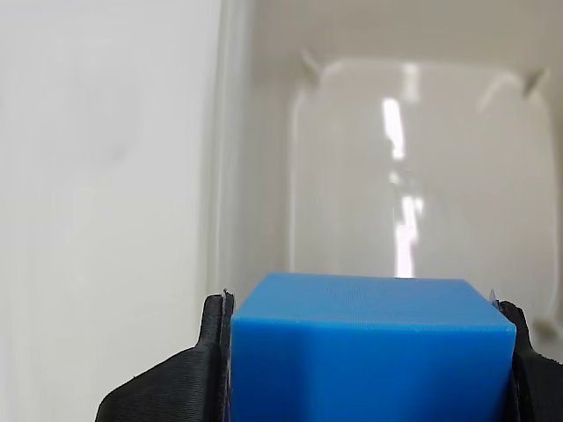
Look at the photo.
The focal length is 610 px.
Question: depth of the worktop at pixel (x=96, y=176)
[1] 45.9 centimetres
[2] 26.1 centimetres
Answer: 2

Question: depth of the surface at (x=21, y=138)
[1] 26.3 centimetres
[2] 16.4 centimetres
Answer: 1

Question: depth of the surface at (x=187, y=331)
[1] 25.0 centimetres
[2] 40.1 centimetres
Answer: 1

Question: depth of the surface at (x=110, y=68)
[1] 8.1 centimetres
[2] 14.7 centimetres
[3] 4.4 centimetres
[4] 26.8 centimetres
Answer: 4

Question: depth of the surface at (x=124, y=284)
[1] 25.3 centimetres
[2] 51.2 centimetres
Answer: 1

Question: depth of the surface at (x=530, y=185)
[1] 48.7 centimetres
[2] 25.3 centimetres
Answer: 2

